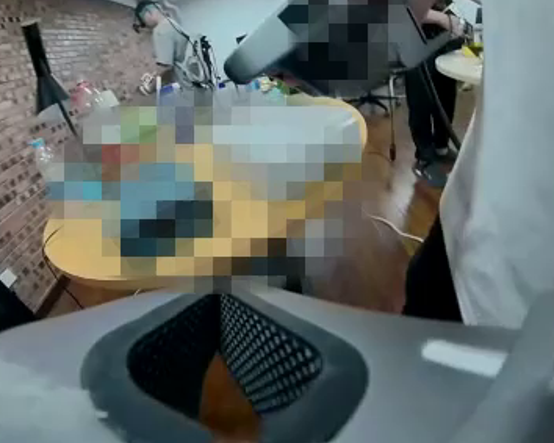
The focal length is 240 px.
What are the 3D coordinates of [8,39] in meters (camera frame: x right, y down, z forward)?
(-1.715, -1.116, 0.579)

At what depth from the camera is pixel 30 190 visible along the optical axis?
979 millimetres

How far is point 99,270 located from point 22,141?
1.52 metres

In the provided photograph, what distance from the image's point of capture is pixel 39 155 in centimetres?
37.3

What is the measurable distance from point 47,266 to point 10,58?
1.48 m

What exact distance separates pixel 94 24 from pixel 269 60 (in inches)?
111.01

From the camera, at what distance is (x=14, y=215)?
2.880 ft

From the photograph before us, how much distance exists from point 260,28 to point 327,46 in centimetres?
5.3

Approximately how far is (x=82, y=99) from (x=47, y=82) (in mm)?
122

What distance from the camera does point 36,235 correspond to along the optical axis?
1039 millimetres

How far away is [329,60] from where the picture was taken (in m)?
0.16

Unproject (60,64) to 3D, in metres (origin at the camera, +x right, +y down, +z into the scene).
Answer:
(-1.682, -1.188, 1.067)

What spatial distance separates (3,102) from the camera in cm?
68.6

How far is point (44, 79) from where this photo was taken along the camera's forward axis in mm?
343

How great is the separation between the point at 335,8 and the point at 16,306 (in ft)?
3.33

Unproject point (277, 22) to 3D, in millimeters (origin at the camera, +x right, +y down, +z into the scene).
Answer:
(9, -133, 128)

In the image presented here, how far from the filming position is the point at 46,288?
1095 millimetres

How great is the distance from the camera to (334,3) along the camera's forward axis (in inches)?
4.92
